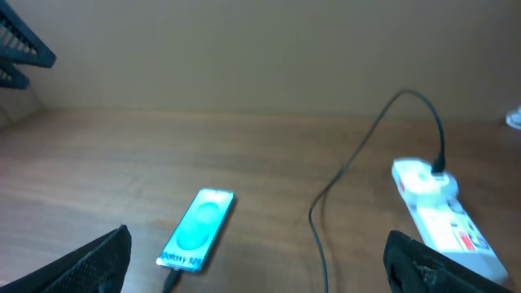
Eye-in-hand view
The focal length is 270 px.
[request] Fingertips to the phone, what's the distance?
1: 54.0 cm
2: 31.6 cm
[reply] 2
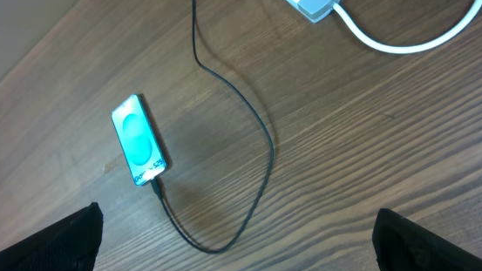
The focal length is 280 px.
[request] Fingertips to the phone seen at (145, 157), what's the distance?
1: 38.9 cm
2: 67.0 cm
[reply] 1
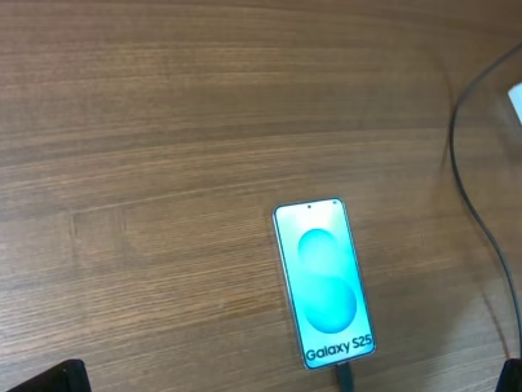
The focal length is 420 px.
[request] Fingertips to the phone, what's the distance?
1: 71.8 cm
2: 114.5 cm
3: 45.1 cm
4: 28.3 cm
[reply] 4
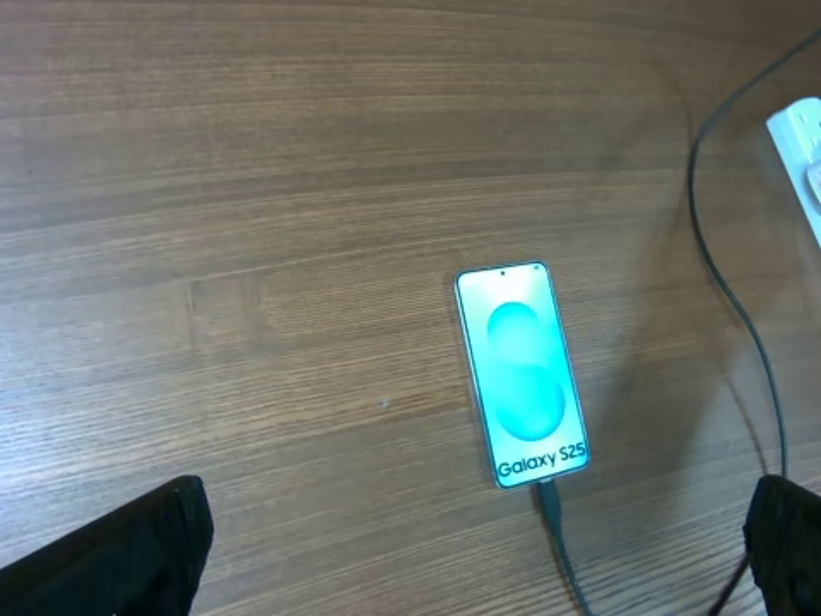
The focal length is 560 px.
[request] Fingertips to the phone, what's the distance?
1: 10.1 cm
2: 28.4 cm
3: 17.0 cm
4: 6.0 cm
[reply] 2
